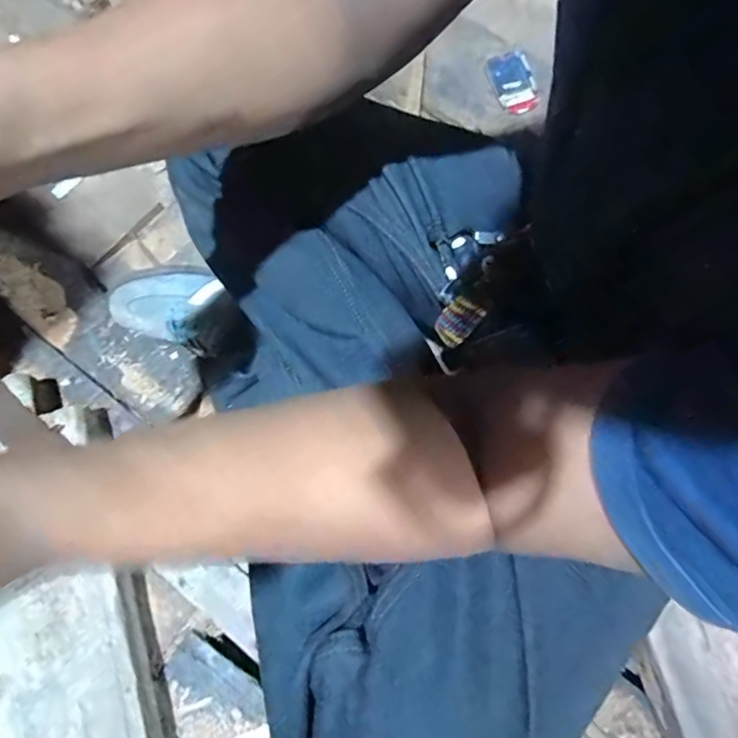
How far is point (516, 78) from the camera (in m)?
0.772
